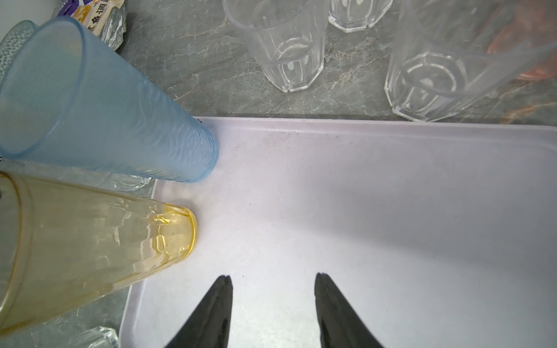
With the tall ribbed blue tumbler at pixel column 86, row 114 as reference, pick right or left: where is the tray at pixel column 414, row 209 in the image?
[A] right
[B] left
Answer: A
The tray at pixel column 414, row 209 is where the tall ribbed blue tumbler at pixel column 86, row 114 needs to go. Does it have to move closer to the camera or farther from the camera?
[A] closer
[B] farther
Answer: B
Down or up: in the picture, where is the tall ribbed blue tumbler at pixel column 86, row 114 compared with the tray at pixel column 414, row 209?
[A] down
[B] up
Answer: B
